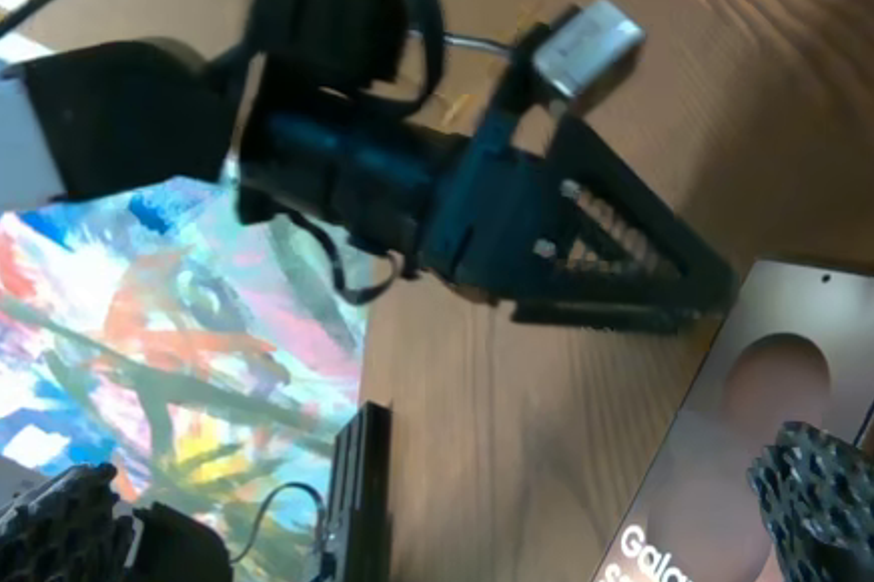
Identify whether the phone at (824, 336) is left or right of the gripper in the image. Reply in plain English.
Aligning the TCP with the phone at (824, 336) requires a shift to the right.
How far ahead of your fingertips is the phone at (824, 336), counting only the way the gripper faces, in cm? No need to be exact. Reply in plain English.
The along-axis distance from the fingertips to the phone at (824, 336) works out to 12 cm.
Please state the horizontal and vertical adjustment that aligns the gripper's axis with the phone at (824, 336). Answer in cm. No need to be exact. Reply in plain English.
The alignment correction needed for the phone at (824, 336) in the gripper's own frame is 14 cm right and 5 cm down.
